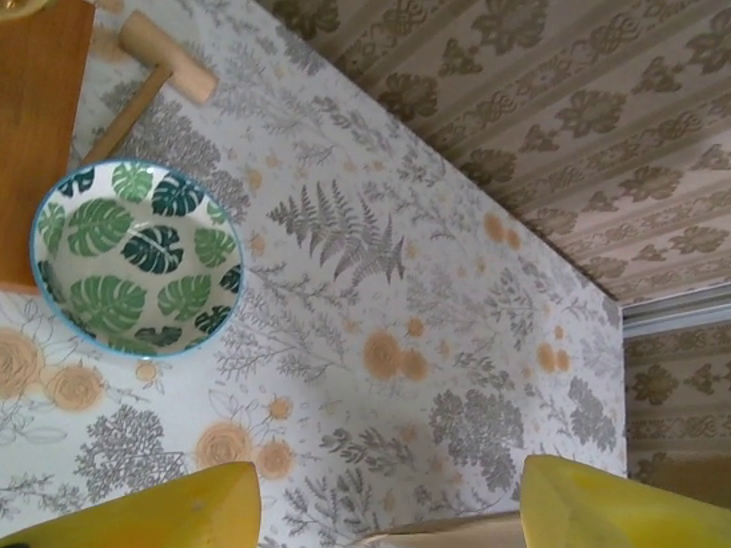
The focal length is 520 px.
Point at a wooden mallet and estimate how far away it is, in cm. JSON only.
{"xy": [144, 40], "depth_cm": 37.5}
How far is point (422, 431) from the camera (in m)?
0.497
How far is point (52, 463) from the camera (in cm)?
29.9
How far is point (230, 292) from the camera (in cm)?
34.4
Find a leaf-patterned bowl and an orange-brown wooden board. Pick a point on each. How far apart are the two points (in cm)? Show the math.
Leaf-patterned bowl: pixel (135, 252), depth ≈ 34.8 cm
Orange-brown wooden board: pixel (14, 154), depth ≈ 30.7 cm
Offset in the image plane ≈ 7.7 cm
Depth offset = 34.8 − 30.7 = 4.1 cm
Straight-line distance = √(offset in the image plane² + depth offset²) = √(7.7² + 4.1²) = 8.7 cm
